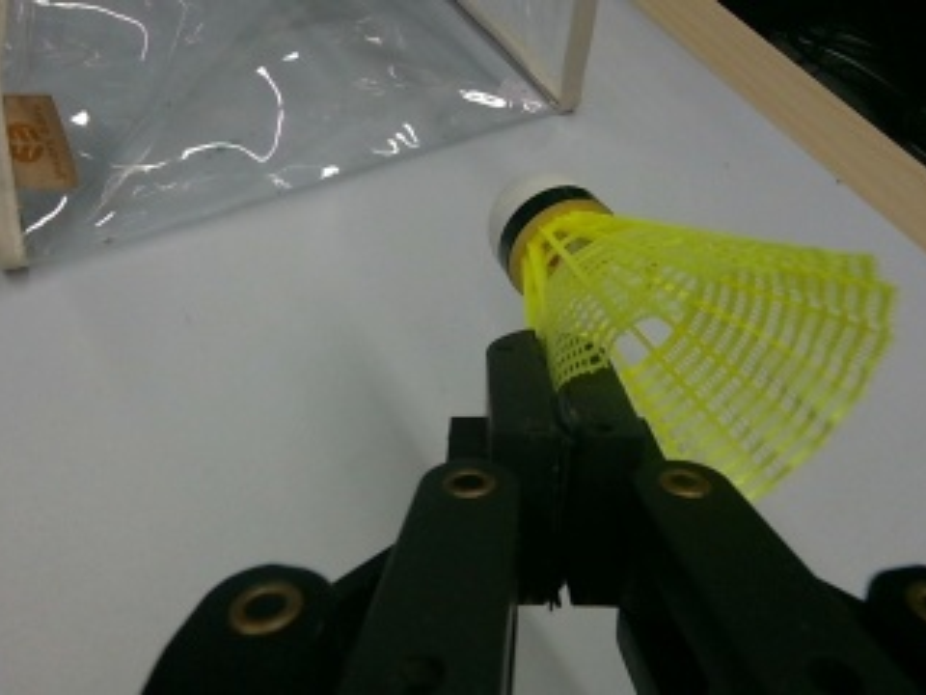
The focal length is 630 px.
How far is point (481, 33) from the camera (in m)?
0.331
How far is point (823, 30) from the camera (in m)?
1.628
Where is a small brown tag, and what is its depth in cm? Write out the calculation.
Position in the image: (44, 166)
Opposite edges: (32, 98), (47, 189)
Size in pixels = sqrt((47 - 32)^2 + (189 - 98)^2) = 92 px
True size ≈ 3.0 cm
Depth = focal length * true size / size in pixels = 630 * 3.0 / 92 = 20.5 cm
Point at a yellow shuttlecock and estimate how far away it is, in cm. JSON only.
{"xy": [733, 322], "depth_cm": 11.0}
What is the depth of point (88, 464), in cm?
18.6
